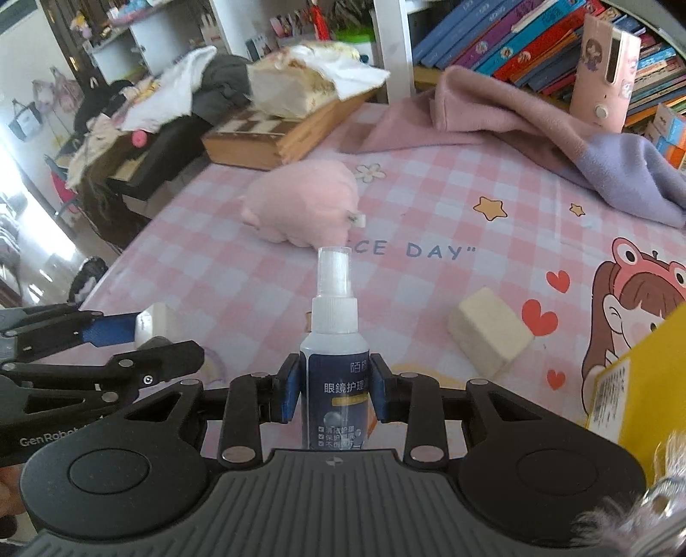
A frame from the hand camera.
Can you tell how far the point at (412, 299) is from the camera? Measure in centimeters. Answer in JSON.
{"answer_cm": 24.7}
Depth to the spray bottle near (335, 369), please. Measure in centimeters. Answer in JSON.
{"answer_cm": 12.1}
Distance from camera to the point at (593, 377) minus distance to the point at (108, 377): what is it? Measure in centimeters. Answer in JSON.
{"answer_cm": 6.8}
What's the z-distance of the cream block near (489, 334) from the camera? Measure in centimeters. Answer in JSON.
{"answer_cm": 17.9}
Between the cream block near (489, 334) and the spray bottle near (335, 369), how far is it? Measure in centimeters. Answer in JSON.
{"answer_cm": 11.1}
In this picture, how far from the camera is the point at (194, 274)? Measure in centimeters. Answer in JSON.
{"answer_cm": 30.7}
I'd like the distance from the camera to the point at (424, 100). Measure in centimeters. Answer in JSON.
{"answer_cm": 35.9}
